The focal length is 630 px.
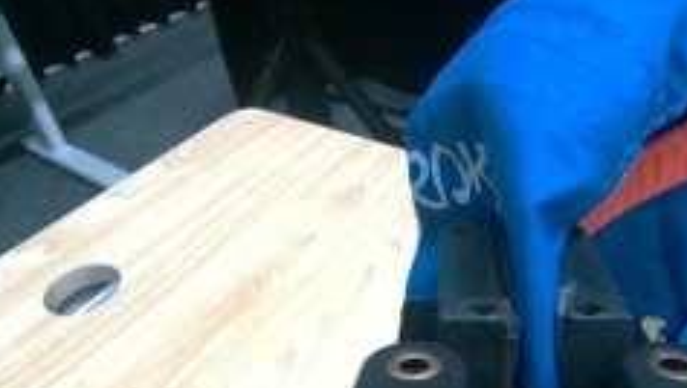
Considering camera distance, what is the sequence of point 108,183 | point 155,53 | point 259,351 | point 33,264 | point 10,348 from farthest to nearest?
point 155,53
point 108,183
point 33,264
point 10,348
point 259,351

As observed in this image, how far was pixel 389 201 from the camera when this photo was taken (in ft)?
1.648

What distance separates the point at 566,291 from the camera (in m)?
0.081

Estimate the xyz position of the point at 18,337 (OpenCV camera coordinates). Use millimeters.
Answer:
(-206, 94, 437)

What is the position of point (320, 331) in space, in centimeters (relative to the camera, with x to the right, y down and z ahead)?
(-1.4, 8.7, 40.1)

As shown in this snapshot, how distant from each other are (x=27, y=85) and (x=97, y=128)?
299 millimetres

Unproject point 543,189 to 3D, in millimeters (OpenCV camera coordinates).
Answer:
(28, -1, 85)

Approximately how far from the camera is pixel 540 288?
0.081m

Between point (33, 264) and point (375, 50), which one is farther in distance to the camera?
point (375, 50)

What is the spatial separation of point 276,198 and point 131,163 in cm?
139.7

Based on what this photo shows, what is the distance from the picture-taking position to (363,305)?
1.359ft

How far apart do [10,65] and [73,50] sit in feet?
2.341

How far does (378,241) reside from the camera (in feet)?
1.526

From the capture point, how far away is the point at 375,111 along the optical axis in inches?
62.43

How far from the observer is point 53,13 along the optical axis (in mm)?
2260

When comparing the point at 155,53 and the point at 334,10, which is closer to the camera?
the point at 334,10

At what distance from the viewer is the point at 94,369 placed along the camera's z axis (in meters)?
0.405

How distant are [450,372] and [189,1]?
2.716m

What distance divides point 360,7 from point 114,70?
1034 mm

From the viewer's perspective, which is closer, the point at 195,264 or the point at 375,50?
the point at 195,264

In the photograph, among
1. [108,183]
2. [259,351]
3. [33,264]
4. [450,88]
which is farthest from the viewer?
[108,183]

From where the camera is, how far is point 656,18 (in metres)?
0.105

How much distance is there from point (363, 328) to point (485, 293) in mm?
326
